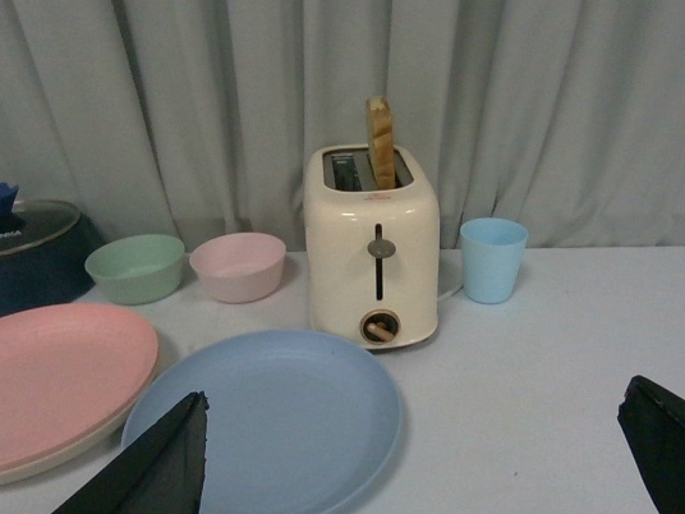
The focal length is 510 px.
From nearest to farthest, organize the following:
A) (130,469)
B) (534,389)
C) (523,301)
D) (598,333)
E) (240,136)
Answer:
(130,469), (534,389), (598,333), (523,301), (240,136)

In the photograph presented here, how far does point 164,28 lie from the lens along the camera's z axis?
57.8 cm

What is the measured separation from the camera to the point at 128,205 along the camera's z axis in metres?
0.68

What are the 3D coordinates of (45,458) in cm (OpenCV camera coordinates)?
(-22.8, 15.5, 38.5)

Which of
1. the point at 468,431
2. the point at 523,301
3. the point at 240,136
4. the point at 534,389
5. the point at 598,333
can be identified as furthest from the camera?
the point at 240,136

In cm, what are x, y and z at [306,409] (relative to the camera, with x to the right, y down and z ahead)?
(-3.2, 13.5, 44.4)

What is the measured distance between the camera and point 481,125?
613mm

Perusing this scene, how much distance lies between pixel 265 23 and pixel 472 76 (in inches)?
9.45

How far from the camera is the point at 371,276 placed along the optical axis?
46.8cm

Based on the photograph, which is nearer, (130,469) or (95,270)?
(130,469)

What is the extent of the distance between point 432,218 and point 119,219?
0.44 meters

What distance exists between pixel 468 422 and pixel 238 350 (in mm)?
228

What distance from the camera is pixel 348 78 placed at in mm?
597

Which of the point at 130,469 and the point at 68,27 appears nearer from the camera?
the point at 130,469

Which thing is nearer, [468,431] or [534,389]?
[468,431]

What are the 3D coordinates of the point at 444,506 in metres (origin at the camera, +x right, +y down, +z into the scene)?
(0.074, 0.182, 0.360)

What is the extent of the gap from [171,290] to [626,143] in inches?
23.11

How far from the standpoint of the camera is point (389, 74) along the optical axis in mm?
585

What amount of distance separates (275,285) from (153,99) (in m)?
0.27

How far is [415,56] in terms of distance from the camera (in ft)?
1.86

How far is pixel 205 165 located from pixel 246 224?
9.3 centimetres

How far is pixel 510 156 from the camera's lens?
2.078ft

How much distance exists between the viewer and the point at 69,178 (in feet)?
2.18
